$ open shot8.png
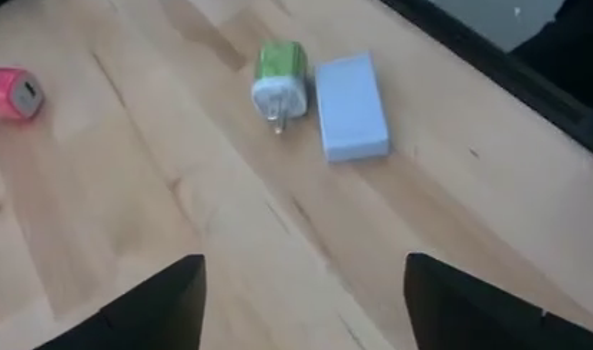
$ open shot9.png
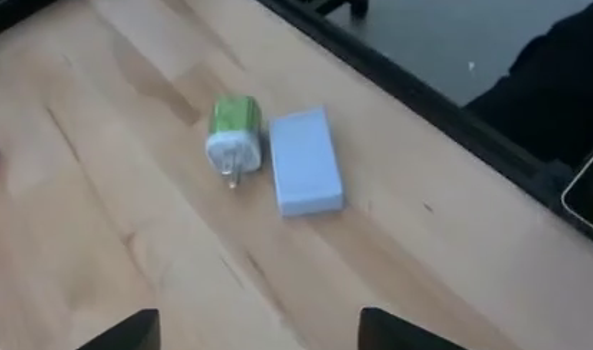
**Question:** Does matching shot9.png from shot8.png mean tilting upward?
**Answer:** Yes.

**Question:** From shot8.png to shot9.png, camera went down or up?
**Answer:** Up.

